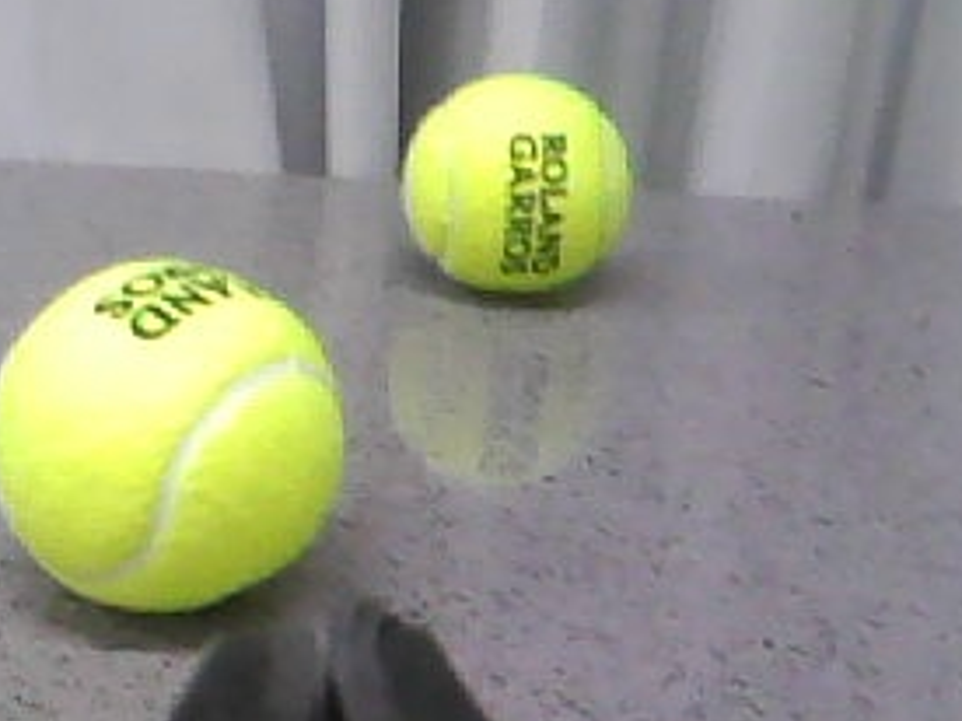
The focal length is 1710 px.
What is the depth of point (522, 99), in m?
0.503
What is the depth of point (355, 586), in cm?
34.6
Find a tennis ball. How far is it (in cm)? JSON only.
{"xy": [162, 439], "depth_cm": 29.8}
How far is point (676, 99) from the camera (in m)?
0.666
